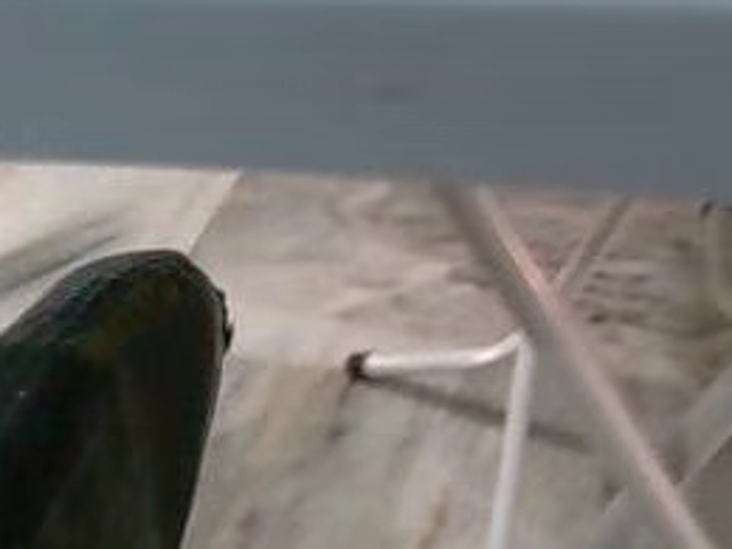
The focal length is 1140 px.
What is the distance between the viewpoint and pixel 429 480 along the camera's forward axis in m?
1.077

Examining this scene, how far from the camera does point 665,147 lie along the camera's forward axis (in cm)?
19.4

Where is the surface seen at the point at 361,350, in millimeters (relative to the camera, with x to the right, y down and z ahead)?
(-2, 84, 1233)

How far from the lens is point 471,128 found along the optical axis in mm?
201

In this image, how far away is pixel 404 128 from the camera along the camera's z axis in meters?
0.204

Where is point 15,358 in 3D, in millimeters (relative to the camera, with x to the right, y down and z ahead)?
(-23, 6, 77)

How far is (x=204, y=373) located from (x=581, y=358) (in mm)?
434

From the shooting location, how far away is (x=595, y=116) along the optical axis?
19.4cm

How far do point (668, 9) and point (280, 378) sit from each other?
105.5cm

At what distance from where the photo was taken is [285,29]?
0.201m

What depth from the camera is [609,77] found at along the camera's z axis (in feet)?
0.623

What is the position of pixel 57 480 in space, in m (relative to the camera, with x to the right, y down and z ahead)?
(-0.018, 0.012, 0.069)

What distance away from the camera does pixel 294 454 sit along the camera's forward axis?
1.127m

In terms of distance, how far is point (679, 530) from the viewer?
0.566m

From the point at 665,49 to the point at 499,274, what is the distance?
12.49 inches
